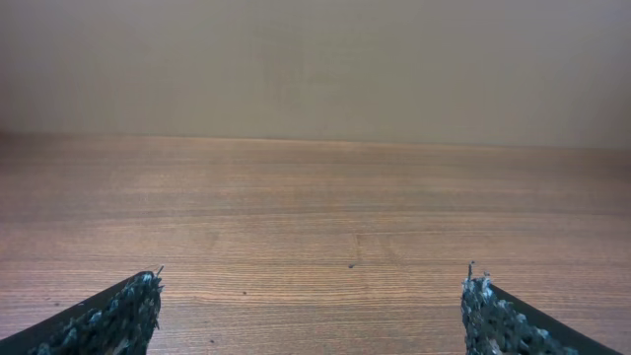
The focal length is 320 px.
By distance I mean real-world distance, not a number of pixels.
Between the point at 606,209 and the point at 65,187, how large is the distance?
2.531 ft

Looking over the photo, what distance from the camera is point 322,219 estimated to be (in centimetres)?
40.7

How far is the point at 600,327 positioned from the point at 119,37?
0.719 metres

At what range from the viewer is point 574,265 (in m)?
0.357

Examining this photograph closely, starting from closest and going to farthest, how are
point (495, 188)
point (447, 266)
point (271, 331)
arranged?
point (271, 331) < point (447, 266) < point (495, 188)

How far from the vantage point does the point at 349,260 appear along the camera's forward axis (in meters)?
0.345

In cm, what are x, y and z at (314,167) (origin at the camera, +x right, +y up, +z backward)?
(-0.4, 1.8, -52.4)

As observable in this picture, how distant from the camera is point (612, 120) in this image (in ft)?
2.115

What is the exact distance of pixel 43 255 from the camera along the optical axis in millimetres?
326

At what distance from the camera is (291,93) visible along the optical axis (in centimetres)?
57.9

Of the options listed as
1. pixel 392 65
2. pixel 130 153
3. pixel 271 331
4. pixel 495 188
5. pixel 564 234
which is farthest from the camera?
pixel 392 65

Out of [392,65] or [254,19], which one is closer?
[254,19]

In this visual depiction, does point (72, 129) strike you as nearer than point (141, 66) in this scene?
No

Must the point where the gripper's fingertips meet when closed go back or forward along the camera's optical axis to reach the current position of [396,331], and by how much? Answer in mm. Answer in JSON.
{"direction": "forward", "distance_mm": 178}

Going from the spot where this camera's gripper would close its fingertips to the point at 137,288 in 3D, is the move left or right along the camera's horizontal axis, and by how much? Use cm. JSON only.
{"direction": "left", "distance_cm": 4.6}

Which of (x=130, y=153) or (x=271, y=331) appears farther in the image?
(x=130, y=153)

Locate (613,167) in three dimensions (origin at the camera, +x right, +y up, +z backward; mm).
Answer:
(557, 21, -593)

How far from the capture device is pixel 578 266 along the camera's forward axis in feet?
1.167

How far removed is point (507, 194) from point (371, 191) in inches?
8.31

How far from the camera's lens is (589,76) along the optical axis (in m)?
0.595

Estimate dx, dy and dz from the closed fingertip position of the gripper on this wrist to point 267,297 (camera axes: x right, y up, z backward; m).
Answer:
(-0.044, -0.077, -0.202)

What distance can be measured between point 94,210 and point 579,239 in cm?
61.1

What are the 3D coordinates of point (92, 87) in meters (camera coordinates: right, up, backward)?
(-0.389, 0.158, -0.550)

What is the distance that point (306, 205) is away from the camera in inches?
16.96

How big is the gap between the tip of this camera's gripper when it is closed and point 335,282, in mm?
234

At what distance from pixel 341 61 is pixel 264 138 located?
0.651ft

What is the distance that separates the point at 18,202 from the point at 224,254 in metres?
0.289
